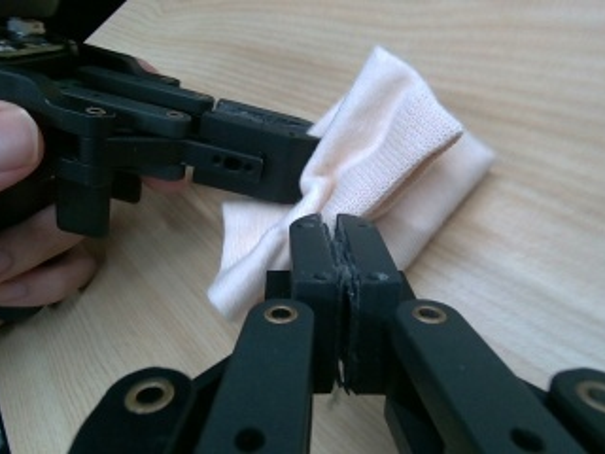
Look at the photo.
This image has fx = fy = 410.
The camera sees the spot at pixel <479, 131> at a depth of 5.5 inches.
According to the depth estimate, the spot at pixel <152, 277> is 6.7 inches from the camera.
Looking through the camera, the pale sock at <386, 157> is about 4.0 inches away.
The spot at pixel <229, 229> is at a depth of 6.0 inches.
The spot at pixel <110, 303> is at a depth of 6.8 inches.
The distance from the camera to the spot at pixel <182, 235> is 6.9 inches.
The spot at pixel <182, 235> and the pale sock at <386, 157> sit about 4.2 inches from each other.
